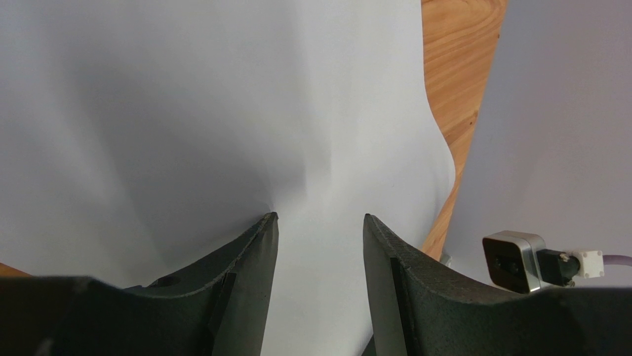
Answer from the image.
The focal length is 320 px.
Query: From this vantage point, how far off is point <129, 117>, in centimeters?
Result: 8.1 centimeters
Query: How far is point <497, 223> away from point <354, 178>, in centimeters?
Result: 33.8 centimeters
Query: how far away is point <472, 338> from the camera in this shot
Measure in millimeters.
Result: 50 millimeters
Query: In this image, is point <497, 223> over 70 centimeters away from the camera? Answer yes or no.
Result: No
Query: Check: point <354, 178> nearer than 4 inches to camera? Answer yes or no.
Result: No
